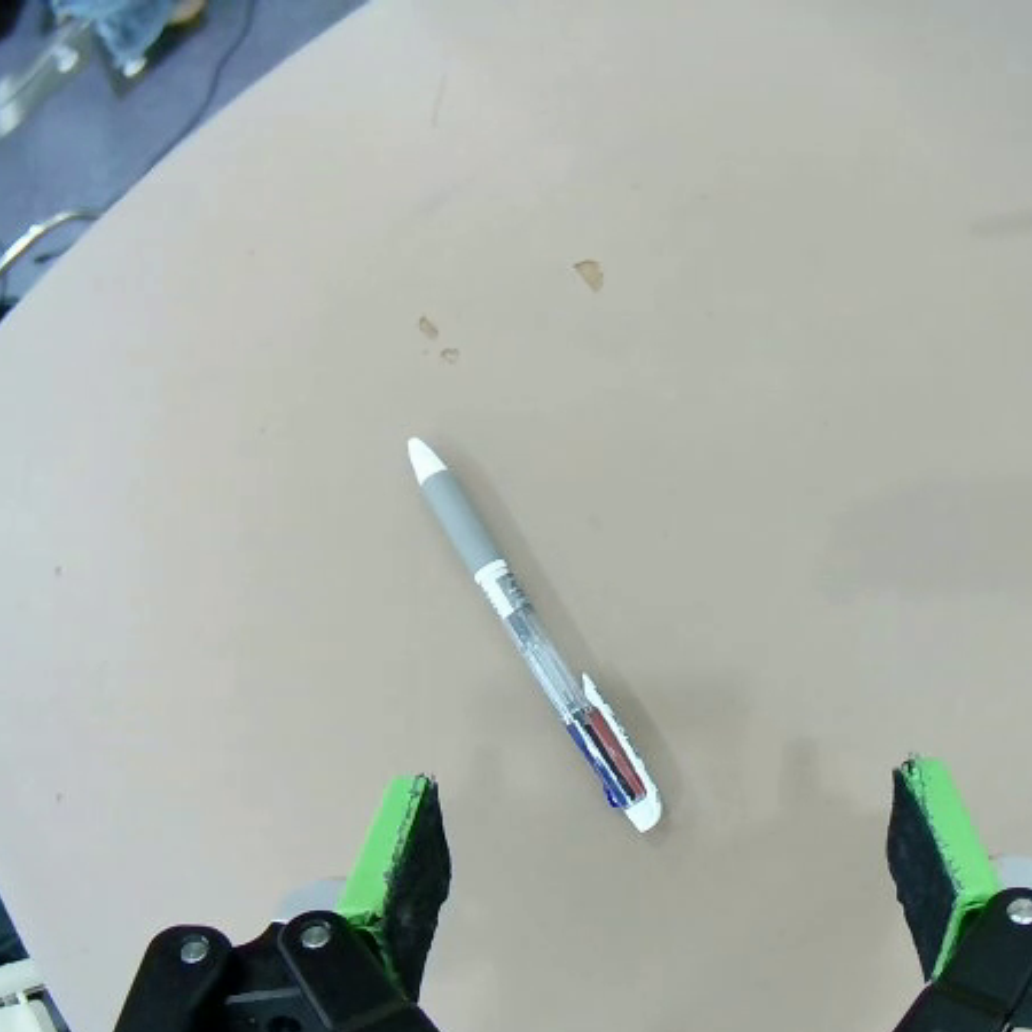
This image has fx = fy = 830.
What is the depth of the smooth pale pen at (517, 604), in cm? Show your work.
True size ~ 13.9 cm
Endpoints: (416, 438), (653, 826)
Apparent size = sqrt((653 - 416)**2 + (826 - 438)**2) = 455 px
Depth = focal length * true size / apparent size = 830 * 13.9 / 455 = 25.4 cm
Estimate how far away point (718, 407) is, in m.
0.252
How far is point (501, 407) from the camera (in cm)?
26.2
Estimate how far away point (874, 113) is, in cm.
25.6
